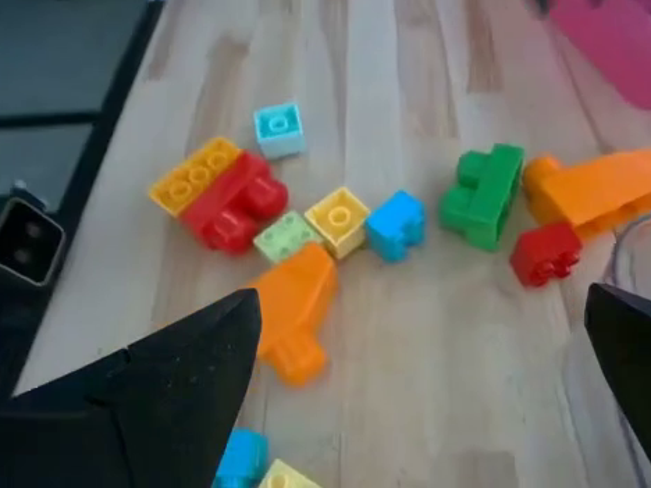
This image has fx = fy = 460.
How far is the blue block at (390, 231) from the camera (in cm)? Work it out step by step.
True span ≈ 4.1 cm
Opposite edges: (373, 249), (421, 202)
Apparent span = √((421 - 373)² + (249 - 202)²) = 67 px
Distance from the camera = focal length · true span / apparent span = 460 · 4.1 / 67 = 28.1 cm
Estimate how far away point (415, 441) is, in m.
0.232
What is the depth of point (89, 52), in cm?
177.5
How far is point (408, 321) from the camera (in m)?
0.266
